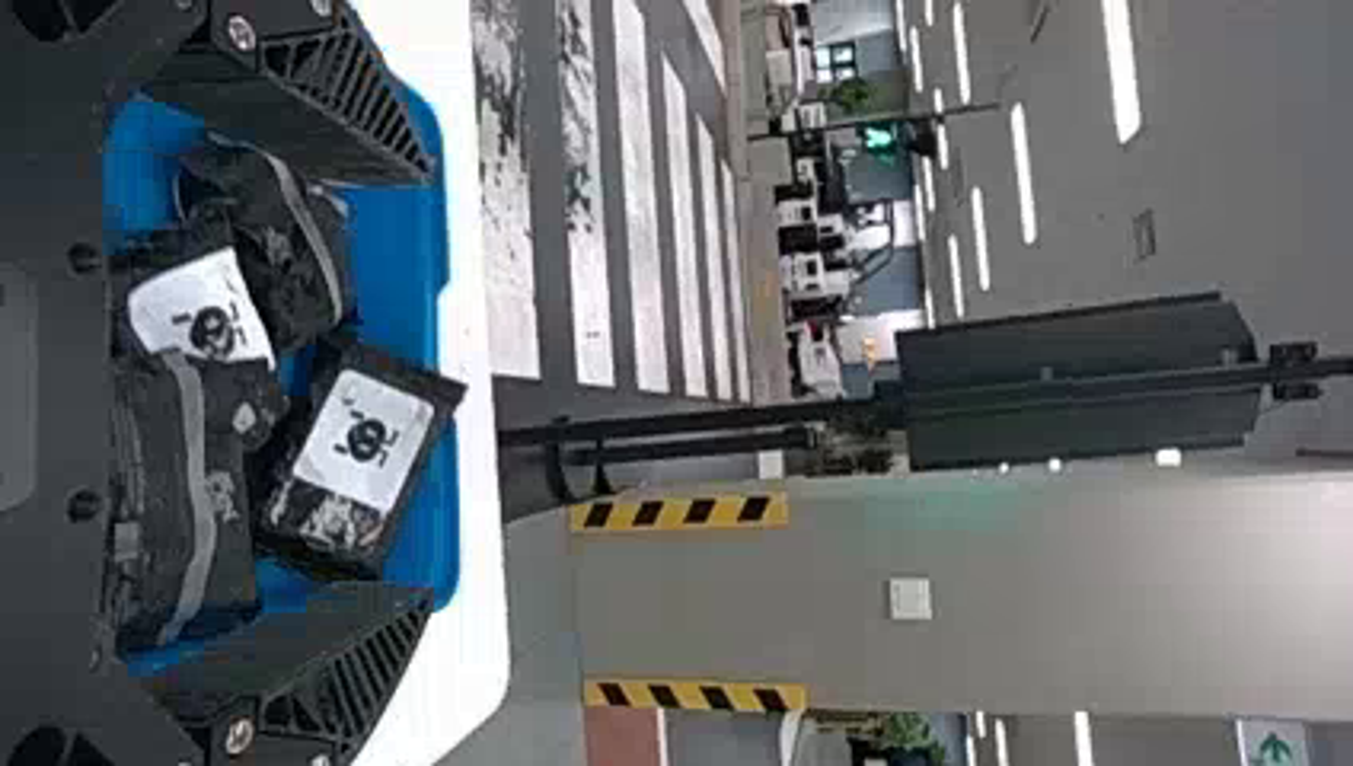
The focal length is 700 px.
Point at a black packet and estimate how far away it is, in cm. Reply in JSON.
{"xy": [339, 470], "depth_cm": 38.2}
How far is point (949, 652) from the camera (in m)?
2.187
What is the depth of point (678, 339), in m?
4.222
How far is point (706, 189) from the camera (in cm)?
531.5
